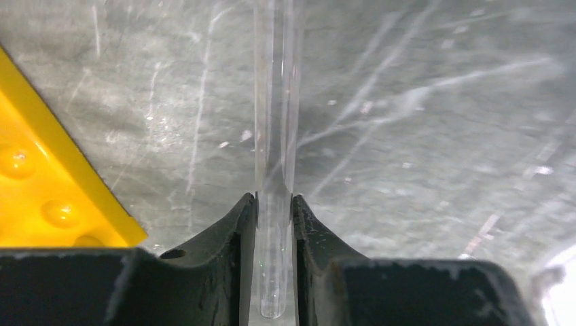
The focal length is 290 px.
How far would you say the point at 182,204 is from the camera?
0.555 feet

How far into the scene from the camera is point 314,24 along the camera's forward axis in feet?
0.454

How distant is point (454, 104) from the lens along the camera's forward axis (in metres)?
0.169

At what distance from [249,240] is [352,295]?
0.202ft

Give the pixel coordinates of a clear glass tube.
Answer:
(275, 122)

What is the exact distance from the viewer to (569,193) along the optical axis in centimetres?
21.6

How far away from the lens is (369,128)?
0.547ft

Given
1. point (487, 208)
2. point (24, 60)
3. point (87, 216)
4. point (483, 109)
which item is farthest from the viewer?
point (487, 208)

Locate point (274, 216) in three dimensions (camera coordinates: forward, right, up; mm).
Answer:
(184, -8, -33)

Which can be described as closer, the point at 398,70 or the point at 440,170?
the point at 398,70

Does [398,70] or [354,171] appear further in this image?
[354,171]

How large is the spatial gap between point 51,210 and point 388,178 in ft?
0.610

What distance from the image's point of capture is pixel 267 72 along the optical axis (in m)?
0.145

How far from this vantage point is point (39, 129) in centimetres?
13.0

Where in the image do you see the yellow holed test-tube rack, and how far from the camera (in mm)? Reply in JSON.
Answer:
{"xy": [47, 183], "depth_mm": 138}

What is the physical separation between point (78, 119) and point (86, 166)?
24 millimetres

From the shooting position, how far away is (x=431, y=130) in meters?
0.174

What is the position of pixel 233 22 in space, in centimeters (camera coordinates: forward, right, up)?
(13.3, -2.5, 6.5)

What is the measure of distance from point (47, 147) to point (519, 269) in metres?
0.342
